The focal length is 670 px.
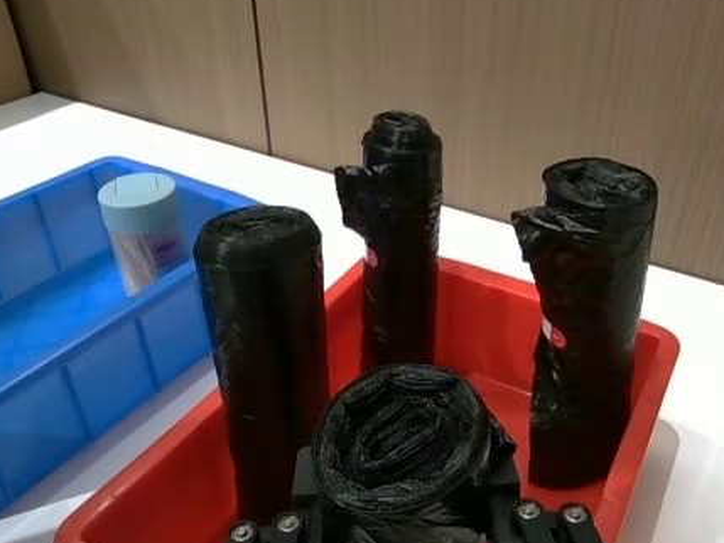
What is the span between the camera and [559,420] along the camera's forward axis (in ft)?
1.021

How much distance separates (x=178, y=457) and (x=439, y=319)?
0.581 ft

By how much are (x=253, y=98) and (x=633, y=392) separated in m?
0.476

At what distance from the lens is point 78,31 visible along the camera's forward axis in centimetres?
76.1

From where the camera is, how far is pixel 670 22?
0.418 m

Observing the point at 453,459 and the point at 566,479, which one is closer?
the point at 453,459

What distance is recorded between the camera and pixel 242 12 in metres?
0.617

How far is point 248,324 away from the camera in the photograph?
0.236 meters

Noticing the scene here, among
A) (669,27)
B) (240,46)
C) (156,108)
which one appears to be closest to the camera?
(669,27)

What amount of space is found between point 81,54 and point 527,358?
25.90 inches

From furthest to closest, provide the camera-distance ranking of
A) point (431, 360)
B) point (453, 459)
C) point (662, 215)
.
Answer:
point (662, 215) > point (431, 360) > point (453, 459)

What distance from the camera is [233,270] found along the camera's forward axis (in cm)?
22.6

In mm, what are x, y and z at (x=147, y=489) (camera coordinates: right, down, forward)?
(-85, 87, 268)

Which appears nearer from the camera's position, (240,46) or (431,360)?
(431,360)

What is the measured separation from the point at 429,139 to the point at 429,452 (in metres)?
0.203

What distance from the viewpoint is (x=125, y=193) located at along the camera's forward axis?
17.12 inches

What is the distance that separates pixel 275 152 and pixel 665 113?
380mm

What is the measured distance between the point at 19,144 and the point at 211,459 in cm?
56.8

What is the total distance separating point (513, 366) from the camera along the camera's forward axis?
380 millimetres

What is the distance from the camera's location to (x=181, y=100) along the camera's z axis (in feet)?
2.375

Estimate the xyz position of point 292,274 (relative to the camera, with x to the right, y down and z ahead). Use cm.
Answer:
(-2.4, 0.1, 23.1)

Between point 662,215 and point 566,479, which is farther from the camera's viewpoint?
point 662,215

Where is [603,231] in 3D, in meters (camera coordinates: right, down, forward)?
(0.093, -0.015, 0.253)
